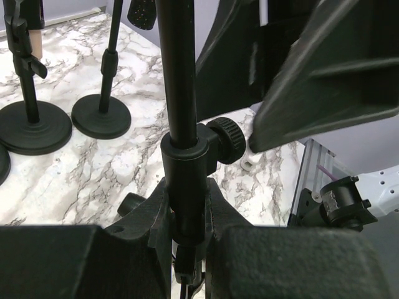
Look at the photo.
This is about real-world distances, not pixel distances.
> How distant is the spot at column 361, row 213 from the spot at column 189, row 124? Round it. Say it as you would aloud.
Forty-two centimetres
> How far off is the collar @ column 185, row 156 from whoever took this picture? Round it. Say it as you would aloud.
Nine centimetres
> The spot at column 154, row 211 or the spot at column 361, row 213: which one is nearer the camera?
The spot at column 154, row 211
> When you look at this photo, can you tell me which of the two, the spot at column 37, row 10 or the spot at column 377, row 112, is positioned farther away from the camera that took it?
The spot at column 37, row 10
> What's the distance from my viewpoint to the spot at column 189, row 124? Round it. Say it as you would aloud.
Nine centimetres
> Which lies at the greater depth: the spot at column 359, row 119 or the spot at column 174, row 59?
The spot at column 359, row 119
